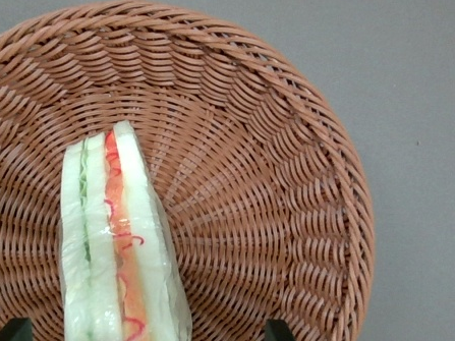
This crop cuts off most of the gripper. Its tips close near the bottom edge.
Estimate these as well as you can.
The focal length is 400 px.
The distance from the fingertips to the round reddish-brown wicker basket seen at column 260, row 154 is 0.154 metres.
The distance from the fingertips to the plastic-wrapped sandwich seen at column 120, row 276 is 0.031 metres.
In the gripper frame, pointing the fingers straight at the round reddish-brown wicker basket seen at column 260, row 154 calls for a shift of 0.068 metres right and 0.065 metres up.
